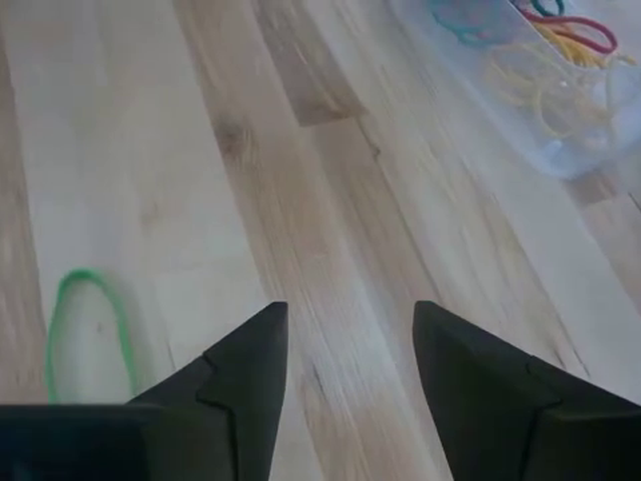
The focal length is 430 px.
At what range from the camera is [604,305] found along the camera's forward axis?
0.217m

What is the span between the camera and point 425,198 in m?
0.223

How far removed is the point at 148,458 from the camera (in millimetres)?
37

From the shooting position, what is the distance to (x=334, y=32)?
25.8 centimetres

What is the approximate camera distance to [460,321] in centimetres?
9.4

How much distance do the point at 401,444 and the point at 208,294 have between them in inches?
3.95

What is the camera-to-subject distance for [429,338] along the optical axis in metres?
0.096

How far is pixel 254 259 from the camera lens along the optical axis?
0.640ft

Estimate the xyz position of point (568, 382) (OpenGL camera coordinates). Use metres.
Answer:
(0.038, -0.022, -0.067)

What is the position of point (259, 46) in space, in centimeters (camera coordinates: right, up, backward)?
(-3.4, 10.9, -24.4)

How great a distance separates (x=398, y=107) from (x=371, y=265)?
96 millimetres

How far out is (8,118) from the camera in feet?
0.660

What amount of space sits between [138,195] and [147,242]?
0.94 inches

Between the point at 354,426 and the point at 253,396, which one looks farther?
the point at 354,426

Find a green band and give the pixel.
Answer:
[90, 336]

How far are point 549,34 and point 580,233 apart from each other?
131mm

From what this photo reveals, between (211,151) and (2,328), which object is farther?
(211,151)

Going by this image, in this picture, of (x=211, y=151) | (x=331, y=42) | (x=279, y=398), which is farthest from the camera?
(x=331, y=42)
